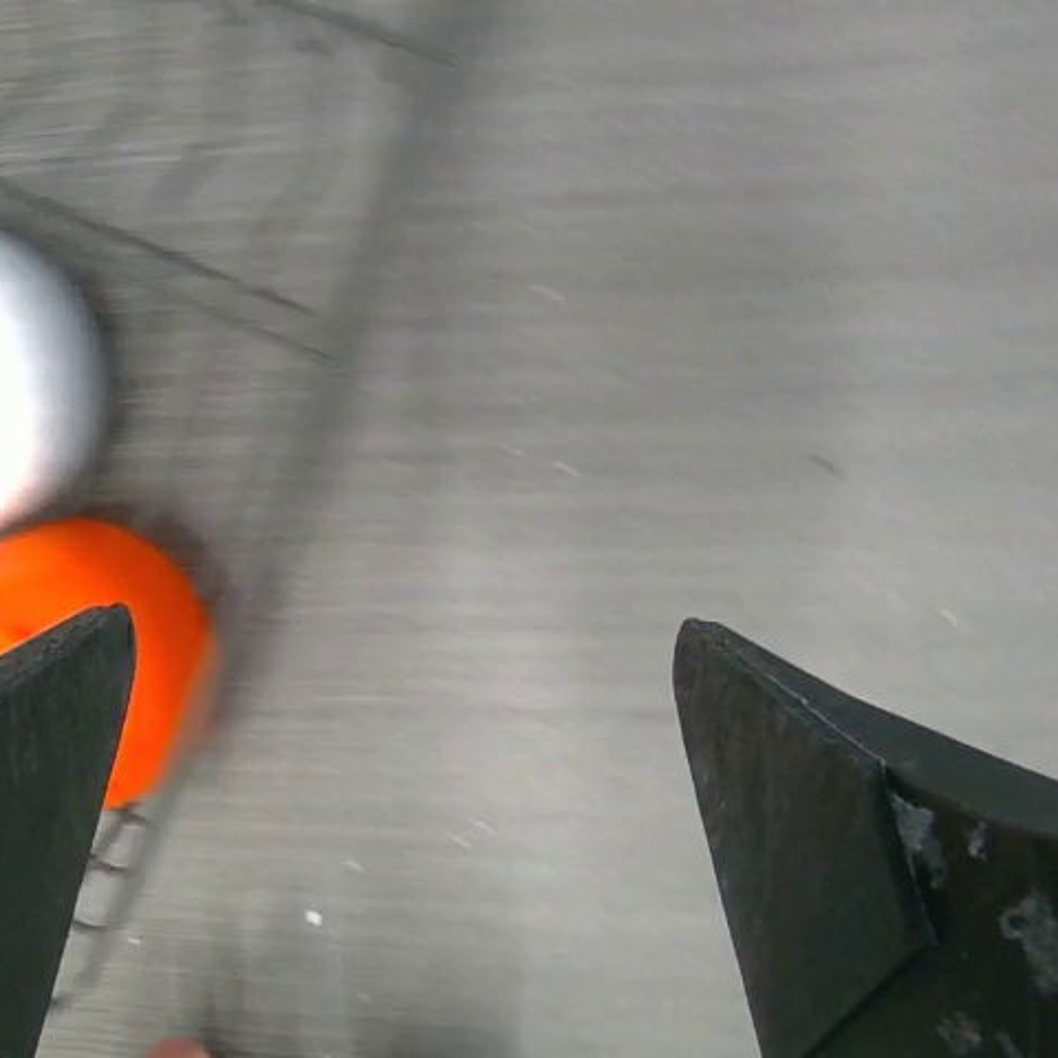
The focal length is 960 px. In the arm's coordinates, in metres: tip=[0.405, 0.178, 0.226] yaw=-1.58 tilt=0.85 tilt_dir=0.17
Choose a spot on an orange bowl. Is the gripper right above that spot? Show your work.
Orange bowl: at (76, 563)
Where the gripper would land: (517, 550)
Error right in the picture: about -0.144 m
Error up in the picture: about -0.002 m
Picture right, in the arm's axes = (cos(yaw), sin(yaw)) = (cos(-1.58), sin(-1.58)) = (-0.009, -1.000)
Picture up, in the arm's axes = (-sin(yaw), cos(yaw)) = (1.000, -0.009)
Move = error right * picture right + error up * picture up = -0.144 * (-0.009, -1.000) + (-0.002) * (1.000, -0.009) = (-0.001, 0.144) m
New position = tip + move = (0.405, 0.178) + (-0.001, 0.144) = (0.404, 0.322) m
Length of the move = sqrt((-0.001)^2 + 0.144^2) = 0.144 m
Lined up (within 0.02 m)? 0.144 >= 0.02, so no
